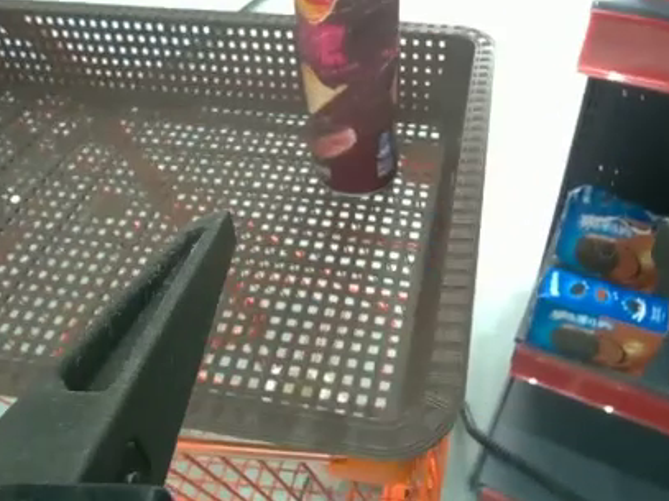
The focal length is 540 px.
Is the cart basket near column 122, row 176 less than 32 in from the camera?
yes
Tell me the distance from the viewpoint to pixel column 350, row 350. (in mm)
Estimated at 317 mm.
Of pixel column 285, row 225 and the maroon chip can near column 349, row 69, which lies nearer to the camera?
Going with the maroon chip can near column 349, row 69.
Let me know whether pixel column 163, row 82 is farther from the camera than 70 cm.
no
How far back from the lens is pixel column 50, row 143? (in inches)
19.1 in from the camera.
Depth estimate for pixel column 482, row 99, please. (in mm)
It's roughly 344 mm from the lens.
